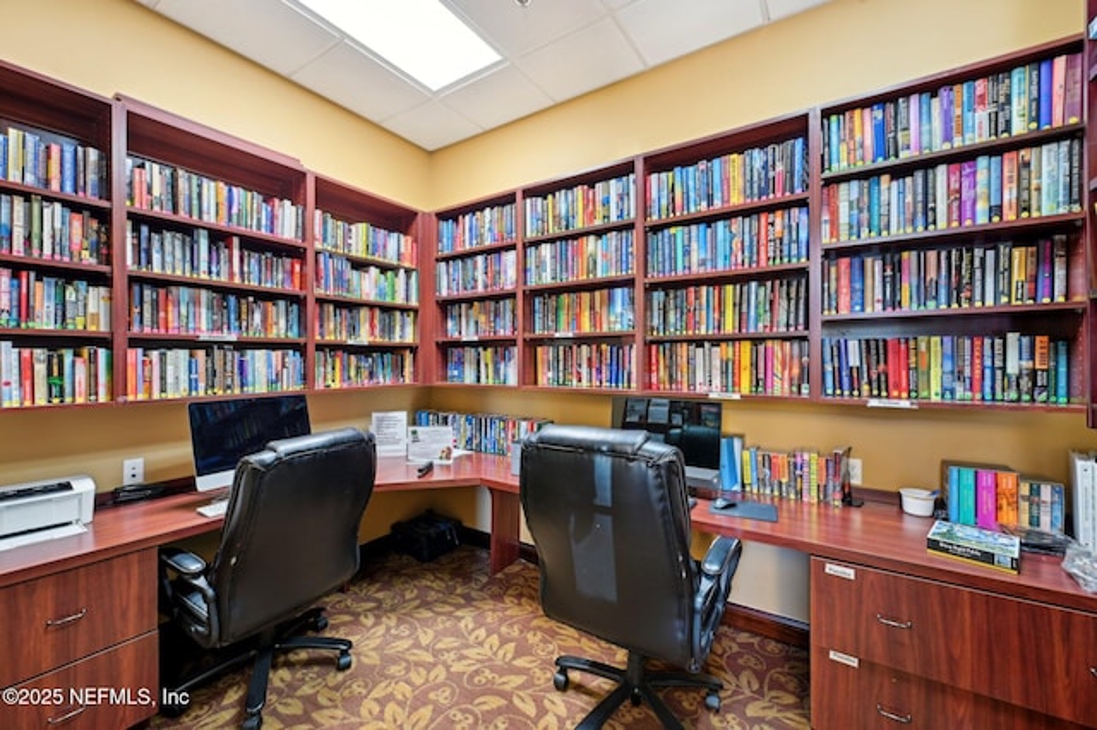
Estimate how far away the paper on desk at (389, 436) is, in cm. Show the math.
Endpoints: (389, 411), (389, 457)
Real size ≈ 30.7 cm
Size in pixels = 457 - 411 = 46 px
Focal length ≈ 440 px
Depth = focal length × real size / size in pixels = 440 × 30.7 / 46 = 293.7 cm
